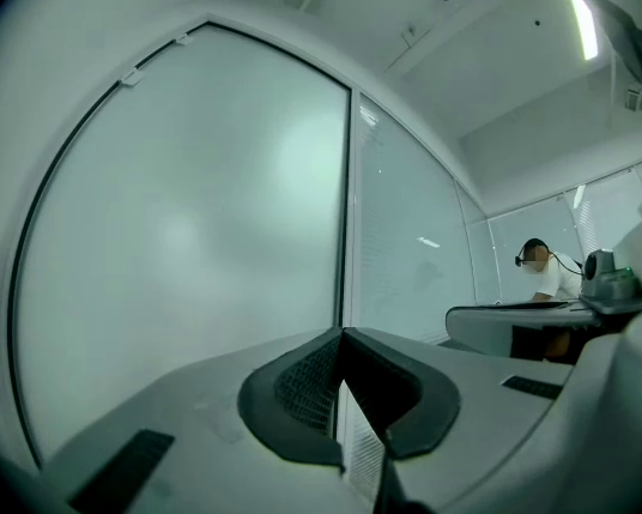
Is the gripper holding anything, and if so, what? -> No, nothing visible
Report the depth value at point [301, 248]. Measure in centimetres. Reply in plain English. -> I'd estimate 49.7 cm.
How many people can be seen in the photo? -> There is one person in view.
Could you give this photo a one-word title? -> Workspace
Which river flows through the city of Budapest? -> The Danube flows through Budapest.
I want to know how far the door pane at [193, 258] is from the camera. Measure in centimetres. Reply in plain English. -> It's about 36.2 cm away.
